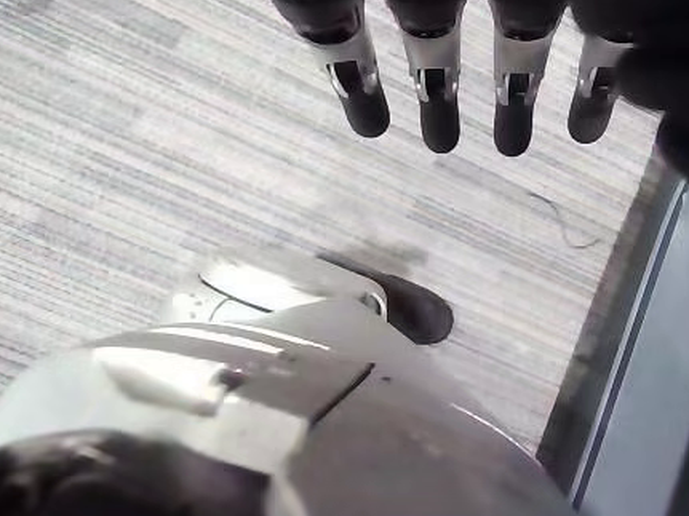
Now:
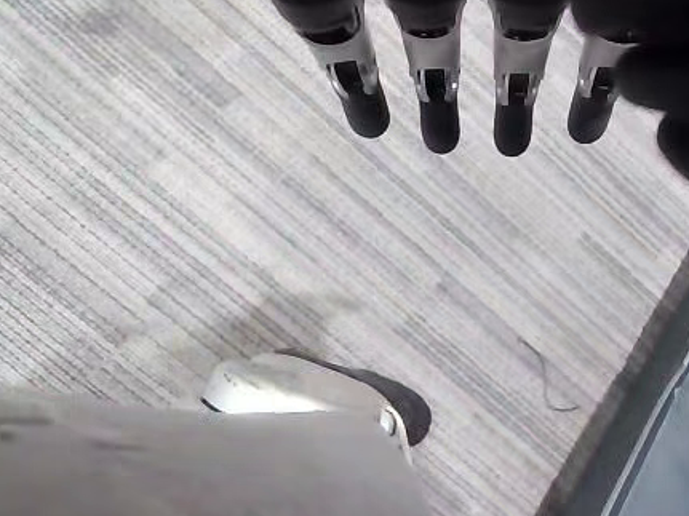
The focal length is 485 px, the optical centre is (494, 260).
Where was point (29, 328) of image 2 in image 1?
[97, 294]
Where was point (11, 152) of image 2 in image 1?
[14, 149]
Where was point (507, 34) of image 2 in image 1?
on the gripper
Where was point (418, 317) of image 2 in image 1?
[424, 198]
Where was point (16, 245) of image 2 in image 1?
[55, 229]
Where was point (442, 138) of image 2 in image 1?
on the gripper
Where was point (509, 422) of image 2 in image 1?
[536, 270]
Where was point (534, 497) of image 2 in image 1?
[574, 327]
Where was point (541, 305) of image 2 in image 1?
[540, 155]
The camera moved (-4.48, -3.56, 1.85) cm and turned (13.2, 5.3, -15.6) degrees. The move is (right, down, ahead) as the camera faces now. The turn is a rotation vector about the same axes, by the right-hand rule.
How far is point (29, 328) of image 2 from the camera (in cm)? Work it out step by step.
In image 1: (97, 294)
Lens distortion: small
Corrected for the turn = (97, 294) rotated by (-13.2, -5.3, 15.6) degrees = (-2, 288)
Disparity in y = 288 - 328 = -40 px
Pixels from centre = 288 - 260 = 28 px
Depth = (focal length * move down - pixels from centre * move ahead) / disparity = (485 * (-3.56) - 28 * 1.85) / (-40) = (-1726.6 - 51.8) / (-40) = -1778.4 / (-40) = 44.5 cm
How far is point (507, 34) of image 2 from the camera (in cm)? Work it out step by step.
In image 1: it moves with the camera, so can't triangulate
Depth ≈ 13.3 cm
